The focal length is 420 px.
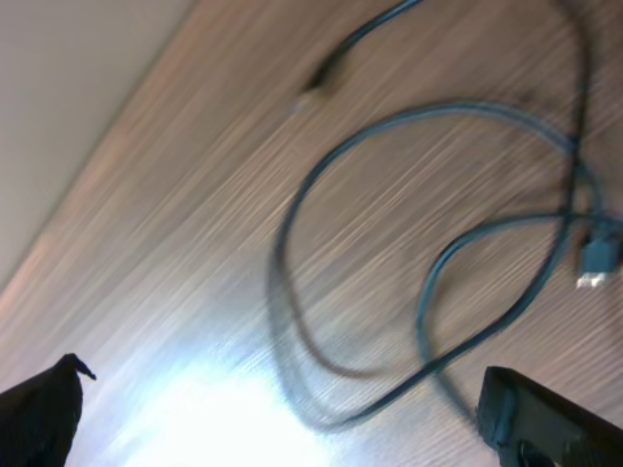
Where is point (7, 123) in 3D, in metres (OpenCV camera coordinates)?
(-0.236, -0.085, 0.310)

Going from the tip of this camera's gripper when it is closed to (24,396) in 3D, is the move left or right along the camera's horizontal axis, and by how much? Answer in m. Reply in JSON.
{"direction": "left", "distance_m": 0.046}

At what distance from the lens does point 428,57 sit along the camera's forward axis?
0.882 ft

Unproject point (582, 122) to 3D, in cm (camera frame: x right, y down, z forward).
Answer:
(14.8, -6.1, 23.8)

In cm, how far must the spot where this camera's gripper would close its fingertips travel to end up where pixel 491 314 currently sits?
19.7

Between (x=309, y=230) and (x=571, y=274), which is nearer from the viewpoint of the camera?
(x=571, y=274)

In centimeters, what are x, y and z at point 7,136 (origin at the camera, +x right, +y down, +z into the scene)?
(-24.2, -7.7, 31.7)

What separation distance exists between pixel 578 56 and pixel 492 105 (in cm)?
4.8

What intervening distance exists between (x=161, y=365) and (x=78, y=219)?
16.3 cm

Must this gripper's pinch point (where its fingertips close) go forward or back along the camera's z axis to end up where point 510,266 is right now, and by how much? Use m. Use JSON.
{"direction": "forward", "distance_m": 0.157}

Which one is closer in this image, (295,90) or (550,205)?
(550,205)

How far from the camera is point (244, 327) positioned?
320mm

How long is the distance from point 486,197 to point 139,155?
11.00 inches

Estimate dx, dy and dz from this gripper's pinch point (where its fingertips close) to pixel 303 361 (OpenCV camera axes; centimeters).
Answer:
(0.0, 5.7, 20.7)

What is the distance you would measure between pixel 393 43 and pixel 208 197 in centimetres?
17.6

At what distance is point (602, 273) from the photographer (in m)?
0.23

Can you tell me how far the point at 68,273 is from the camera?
39.6cm

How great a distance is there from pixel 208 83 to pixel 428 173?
0.616ft

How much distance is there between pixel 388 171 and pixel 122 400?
306mm

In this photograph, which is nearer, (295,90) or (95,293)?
(295,90)

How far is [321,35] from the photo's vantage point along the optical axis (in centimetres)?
29.6

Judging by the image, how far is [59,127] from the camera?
0.34 meters

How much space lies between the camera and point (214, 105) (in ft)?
1.08

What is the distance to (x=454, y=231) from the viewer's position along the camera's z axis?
263 millimetres

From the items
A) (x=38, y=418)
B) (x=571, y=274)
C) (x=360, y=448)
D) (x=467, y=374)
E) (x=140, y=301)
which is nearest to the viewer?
(x=38, y=418)

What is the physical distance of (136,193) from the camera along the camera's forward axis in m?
0.36

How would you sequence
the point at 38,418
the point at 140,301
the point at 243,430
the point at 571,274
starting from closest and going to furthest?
1. the point at 38,418
2. the point at 571,274
3. the point at 243,430
4. the point at 140,301
